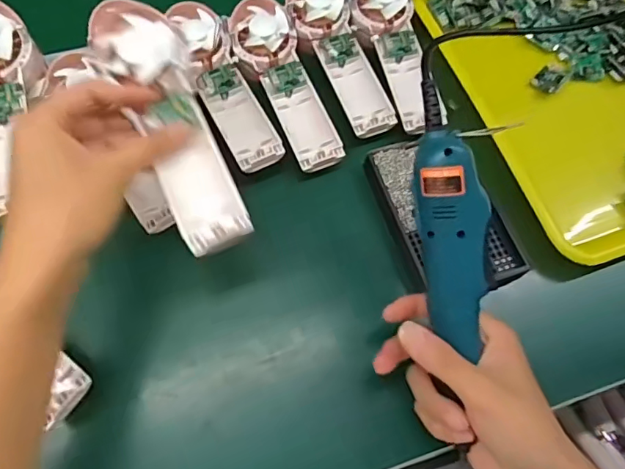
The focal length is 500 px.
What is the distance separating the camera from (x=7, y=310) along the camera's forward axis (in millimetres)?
252

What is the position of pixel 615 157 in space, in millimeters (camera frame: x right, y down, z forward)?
(285, -76, 483)

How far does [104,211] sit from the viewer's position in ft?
0.959

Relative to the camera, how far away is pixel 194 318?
1.530 feet

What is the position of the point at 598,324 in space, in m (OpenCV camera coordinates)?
(0.425, 0.128, 0.789)

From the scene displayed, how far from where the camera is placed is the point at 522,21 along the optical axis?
51.3cm

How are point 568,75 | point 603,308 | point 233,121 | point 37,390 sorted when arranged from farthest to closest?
1. point 603,308
2. point 568,75
3. point 233,121
4. point 37,390

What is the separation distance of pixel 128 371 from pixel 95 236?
200 millimetres

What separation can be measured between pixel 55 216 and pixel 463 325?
25.3cm

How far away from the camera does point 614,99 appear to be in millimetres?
490

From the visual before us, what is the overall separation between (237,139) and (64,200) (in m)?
0.185

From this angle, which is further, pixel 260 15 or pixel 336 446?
pixel 260 15

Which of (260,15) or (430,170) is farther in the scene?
(260,15)

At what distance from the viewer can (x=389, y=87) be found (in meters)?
0.459

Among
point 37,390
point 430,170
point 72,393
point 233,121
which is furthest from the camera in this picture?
point 233,121

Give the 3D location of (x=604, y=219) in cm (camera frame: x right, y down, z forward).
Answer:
(26.8, -1.8, 47.8)

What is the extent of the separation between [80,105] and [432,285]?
9.87 inches

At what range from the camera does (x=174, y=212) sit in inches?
12.57

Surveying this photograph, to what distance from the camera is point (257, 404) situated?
0.397 m

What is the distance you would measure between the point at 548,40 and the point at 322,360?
15.51 inches

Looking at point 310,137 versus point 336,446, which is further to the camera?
point 310,137

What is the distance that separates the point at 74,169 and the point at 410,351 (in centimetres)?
22.9

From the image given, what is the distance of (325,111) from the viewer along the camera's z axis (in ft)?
1.461
